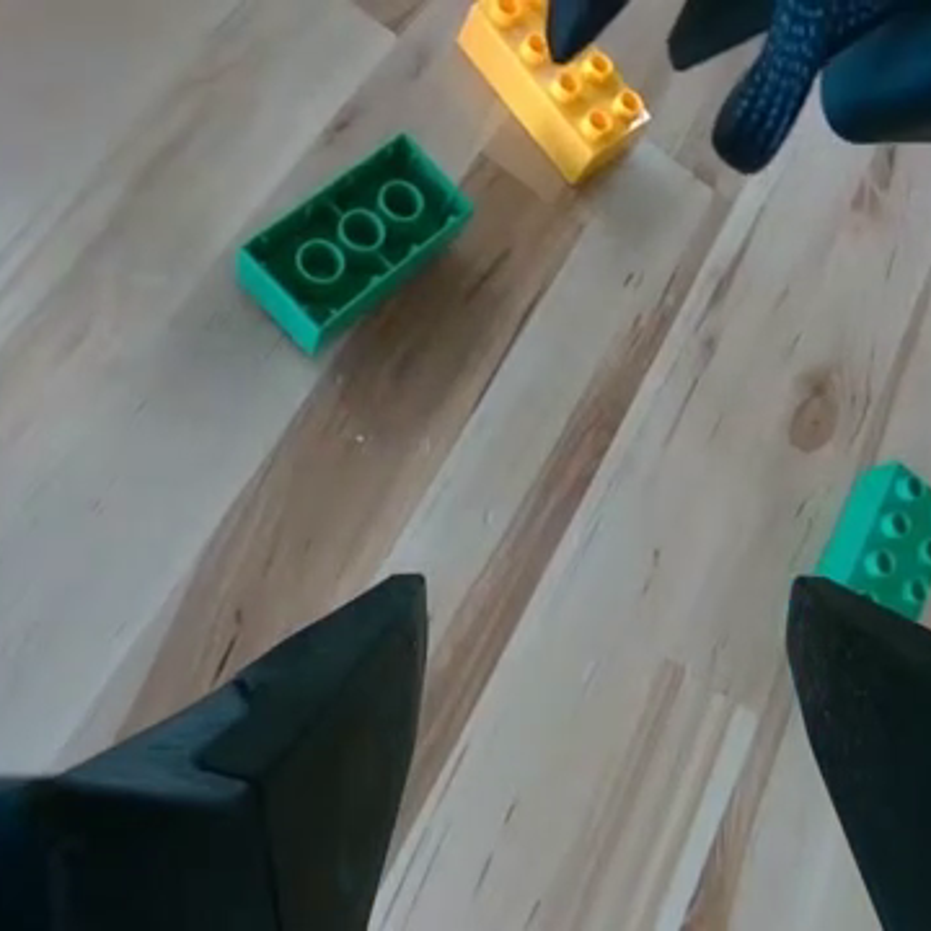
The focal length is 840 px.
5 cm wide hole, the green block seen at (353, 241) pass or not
Yes
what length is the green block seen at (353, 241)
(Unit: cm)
Best guess, 6.7 cm.
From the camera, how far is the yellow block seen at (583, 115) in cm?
28.1 cm.
